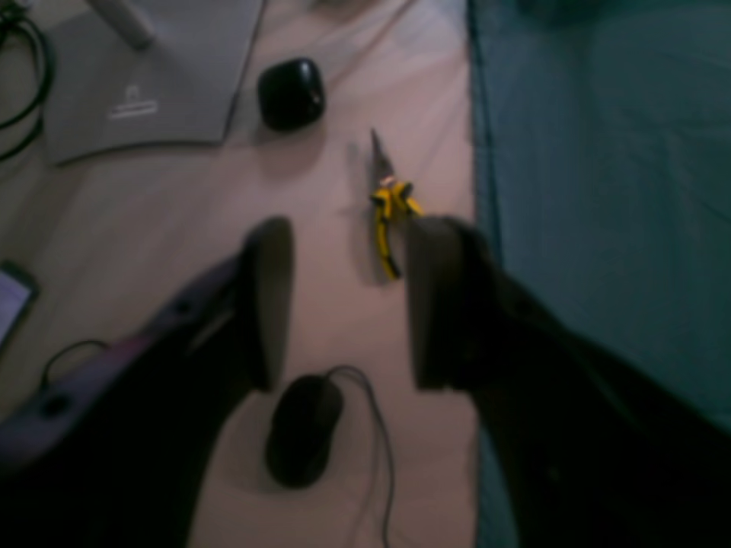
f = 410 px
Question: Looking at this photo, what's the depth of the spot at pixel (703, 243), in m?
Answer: Its depth is about 0.357 m.

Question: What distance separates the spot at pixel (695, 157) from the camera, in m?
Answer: About 0.372 m from the camera.

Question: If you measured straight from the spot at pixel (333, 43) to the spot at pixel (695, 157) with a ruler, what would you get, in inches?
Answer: Roughly 15.4 in.

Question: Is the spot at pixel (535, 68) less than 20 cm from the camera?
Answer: no

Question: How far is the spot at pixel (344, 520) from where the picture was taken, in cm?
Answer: Approximately 38.1 cm.

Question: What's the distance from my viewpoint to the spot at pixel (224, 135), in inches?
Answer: 19.4 in, roughly.

